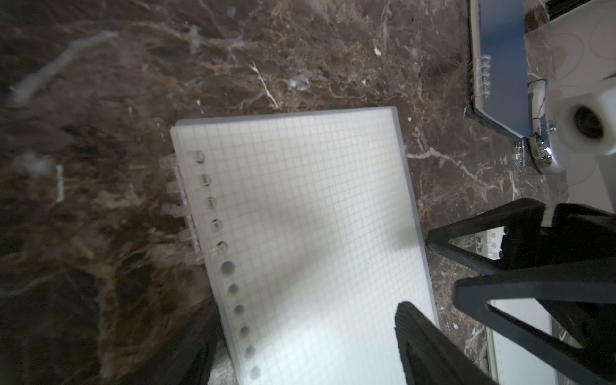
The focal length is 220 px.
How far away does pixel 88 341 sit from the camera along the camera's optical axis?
0.078 meters

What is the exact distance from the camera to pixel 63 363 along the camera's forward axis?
2.93 inches

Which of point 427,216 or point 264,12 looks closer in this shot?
point 264,12

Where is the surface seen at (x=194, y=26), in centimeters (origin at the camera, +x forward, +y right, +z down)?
(10.3, -5.3, -7.4)

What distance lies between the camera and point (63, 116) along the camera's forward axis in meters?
0.078

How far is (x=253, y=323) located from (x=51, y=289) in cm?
7.6

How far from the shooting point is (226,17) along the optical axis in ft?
0.363

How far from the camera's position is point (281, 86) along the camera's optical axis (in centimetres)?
12.4

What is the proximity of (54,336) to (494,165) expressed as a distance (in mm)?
380

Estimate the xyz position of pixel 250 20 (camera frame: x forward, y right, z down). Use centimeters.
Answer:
(11.7, -3.0, -8.7)

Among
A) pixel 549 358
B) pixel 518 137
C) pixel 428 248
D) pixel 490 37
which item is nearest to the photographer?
pixel 549 358

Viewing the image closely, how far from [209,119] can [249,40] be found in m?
0.048

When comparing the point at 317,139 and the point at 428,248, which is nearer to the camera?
the point at 317,139

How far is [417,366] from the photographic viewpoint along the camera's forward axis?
81 millimetres

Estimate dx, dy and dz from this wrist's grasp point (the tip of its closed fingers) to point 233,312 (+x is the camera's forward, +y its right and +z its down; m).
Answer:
(0.008, -0.035, 0.004)

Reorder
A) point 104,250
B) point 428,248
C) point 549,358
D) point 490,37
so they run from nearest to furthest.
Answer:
point 104,250, point 549,358, point 428,248, point 490,37

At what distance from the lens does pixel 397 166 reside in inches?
6.70

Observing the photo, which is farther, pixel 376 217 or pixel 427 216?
pixel 427 216

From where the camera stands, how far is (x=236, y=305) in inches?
4.10

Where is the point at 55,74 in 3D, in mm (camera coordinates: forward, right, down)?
(78, -91, -40)

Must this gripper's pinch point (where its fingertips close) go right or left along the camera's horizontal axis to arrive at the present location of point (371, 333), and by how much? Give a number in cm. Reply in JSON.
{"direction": "right", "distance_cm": 4.3}

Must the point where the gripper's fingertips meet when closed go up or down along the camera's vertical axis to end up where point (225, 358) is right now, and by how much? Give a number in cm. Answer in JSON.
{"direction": "down", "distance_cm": 2.2}

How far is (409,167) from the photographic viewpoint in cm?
17.8

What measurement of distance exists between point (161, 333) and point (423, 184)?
0.197 metres

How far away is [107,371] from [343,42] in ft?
0.661

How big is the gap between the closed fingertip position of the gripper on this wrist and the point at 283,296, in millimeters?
24

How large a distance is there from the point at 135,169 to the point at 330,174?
98 mm
